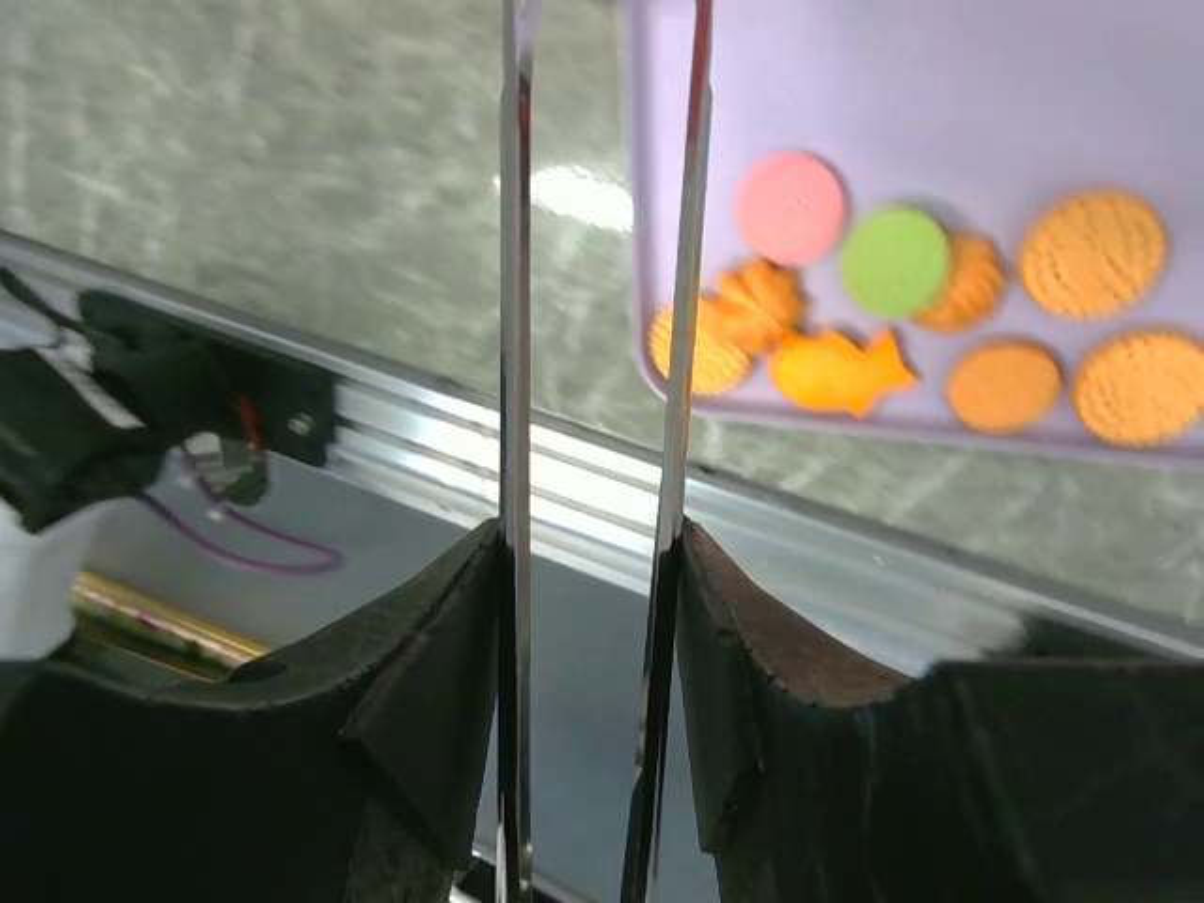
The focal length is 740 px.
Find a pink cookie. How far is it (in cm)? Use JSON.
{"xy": [792, 196], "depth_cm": 30.9}
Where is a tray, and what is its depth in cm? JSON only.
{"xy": [967, 111], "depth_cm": 27.8}
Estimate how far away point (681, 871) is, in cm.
55.3
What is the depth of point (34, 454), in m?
0.358
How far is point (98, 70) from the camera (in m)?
0.411
